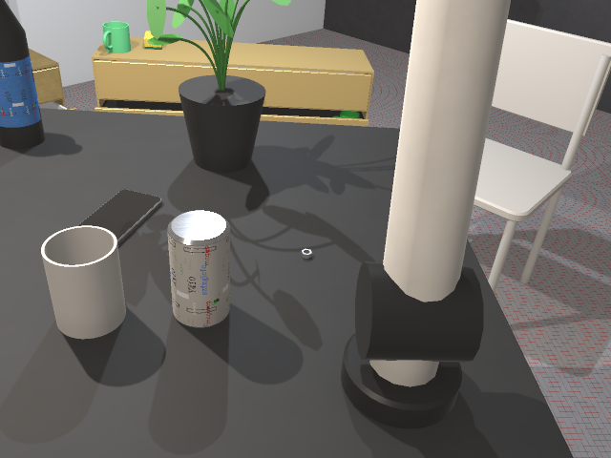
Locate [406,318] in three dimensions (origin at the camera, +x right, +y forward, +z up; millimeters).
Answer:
(89, 505, -79)

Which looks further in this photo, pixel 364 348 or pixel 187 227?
pixel 187 227

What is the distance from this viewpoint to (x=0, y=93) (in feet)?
3.03

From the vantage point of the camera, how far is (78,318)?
1.994ft

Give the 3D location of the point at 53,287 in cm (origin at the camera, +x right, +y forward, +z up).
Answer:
(-26.1, 59.3, -6.1)

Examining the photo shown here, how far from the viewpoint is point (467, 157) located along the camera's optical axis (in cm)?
46.4

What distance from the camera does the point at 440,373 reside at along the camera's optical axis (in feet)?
1.89

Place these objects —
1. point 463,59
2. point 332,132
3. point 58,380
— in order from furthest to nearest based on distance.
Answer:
point 332,132, point 58,380, point 463,59

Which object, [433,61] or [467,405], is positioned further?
[467,405]

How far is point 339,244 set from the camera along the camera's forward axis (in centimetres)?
81.4

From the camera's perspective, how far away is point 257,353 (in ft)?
2.06

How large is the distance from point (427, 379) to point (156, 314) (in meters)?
0.32

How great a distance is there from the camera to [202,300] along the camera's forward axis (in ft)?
2.05

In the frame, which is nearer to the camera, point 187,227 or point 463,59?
point 463,59

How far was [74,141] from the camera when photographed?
3.347ft

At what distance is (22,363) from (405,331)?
1.289 ft

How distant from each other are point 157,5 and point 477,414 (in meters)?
0.69

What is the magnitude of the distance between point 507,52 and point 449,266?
1515 millimetres

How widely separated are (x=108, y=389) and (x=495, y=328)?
0.45 meters

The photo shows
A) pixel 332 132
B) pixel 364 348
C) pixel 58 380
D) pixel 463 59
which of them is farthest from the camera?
pixel 332 132

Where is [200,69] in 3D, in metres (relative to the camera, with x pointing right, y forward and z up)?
(-0.329, 1.799, 0.503)

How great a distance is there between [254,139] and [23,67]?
388 mm

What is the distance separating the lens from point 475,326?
50.9cm
